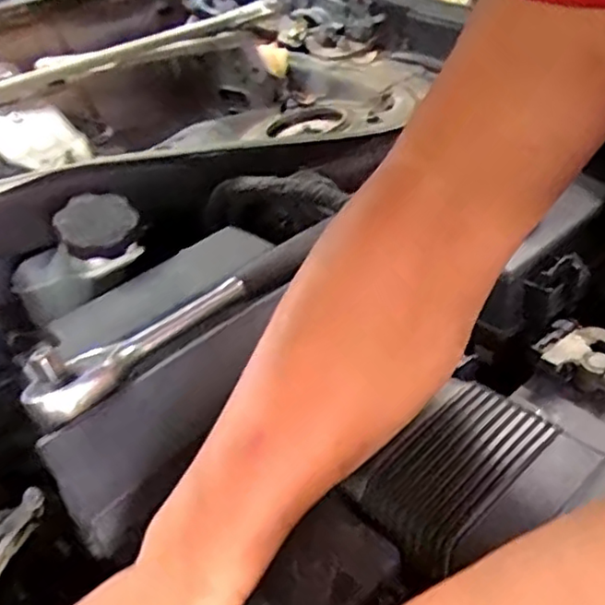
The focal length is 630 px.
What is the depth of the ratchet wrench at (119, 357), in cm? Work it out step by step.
Edge pixels: (30, 417), (235, 277)
Physical size across the line of sight ≈ 15.1 cm
Apparent size = √((235 − 30)² + (417 − 277)²) = 248 px
Distance = focal length × physical size ÷ apparent size = 630 × 15.1 ÷ 248 = 38.4 cm
